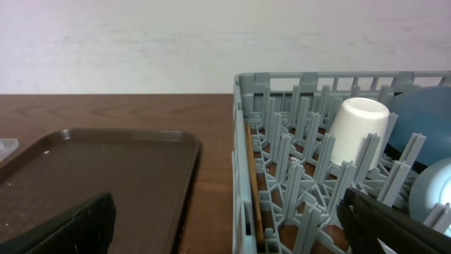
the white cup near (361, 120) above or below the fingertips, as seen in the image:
above
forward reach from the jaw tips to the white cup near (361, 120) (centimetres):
19
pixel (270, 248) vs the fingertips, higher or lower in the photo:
lower
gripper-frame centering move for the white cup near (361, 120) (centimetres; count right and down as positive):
[17, 4]
